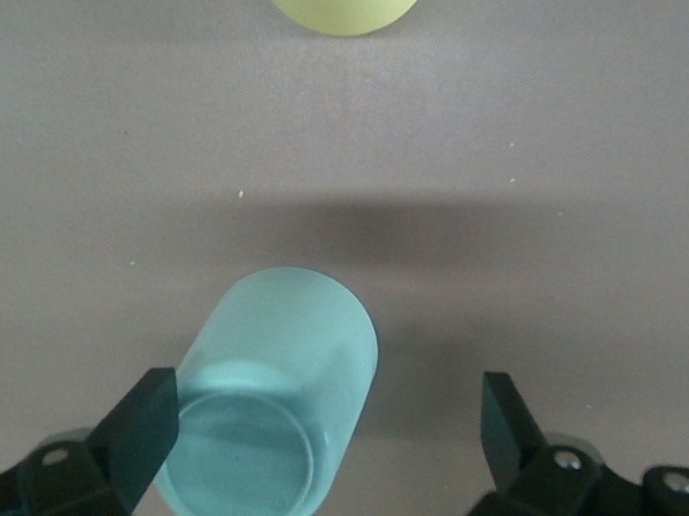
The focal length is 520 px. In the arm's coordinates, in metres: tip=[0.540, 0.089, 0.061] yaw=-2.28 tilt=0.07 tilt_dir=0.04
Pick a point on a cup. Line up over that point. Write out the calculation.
Cup: pixel (280, 389)
Where the gripper would land: (335, 385)
Offset right in the picture ≈ -0.014 m
Offset up in the picture ≈ 0.007 m
Picture right, in the arm's axes = (cos(yaw), sin(yaw)) = (cos(-2.28), sin(-2.28)) = (-0.651, -0.759)
Picture up, in the arm's axes = (-sin(yaw), cos(yaw)) = (0.759, -0.651)
Move = offset right * picture right + offset up * picture up = -0.014 * (-0.651, -0.759) + 0.007 * (0.759, -0.651) = (0.014, 0.006) m
Target = tip + move = (0.540, 0.089) + (0.014, 0.006) = (0.554, 0.095) m
Length of the move = sqrt(0.014^2 + 0.006^2) = 0.015 m
Already lined up (within 0.02 m)? 0.015 < 0.02, so yes
